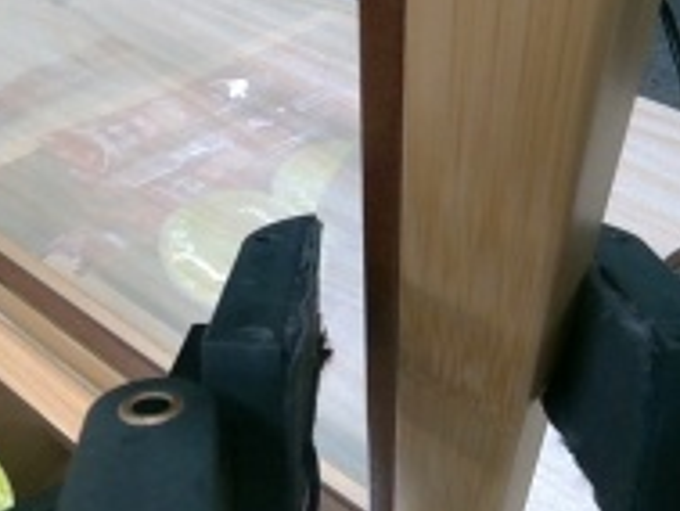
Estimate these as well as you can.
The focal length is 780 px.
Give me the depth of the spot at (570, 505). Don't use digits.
two hundred forty-seven millimetres
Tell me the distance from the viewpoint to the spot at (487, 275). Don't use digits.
seventy-nine millimetres
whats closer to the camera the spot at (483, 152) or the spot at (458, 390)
the spot at (483, 152)
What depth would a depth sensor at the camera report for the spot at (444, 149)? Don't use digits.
seventy-three millimetres
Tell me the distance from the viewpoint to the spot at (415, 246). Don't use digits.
eighty-two millimetres
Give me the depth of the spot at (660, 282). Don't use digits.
eighty-two millimetres
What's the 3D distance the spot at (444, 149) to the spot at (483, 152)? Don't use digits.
four millimetres
